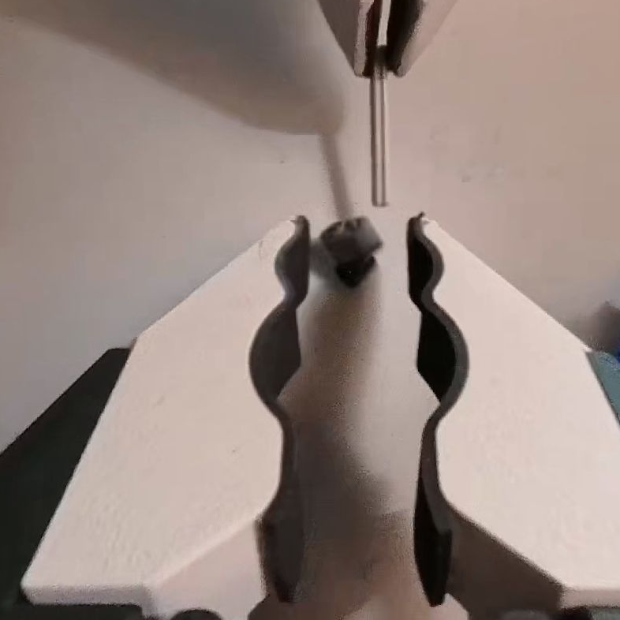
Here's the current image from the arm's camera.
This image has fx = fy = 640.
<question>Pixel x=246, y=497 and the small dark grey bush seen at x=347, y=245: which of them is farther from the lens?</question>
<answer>The small dark grey bush seen at x=347, y=245.</answer>
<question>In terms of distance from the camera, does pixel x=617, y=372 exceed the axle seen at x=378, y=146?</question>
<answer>No.</answer>
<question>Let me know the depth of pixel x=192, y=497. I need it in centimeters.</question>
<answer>7.4 cm.</answer>
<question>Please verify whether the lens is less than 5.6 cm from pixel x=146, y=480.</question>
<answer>No.</answer>
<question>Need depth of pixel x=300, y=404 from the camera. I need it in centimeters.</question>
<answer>15.3 cm.</answer>
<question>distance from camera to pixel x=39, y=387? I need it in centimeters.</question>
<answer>13.8 cm.</answer>
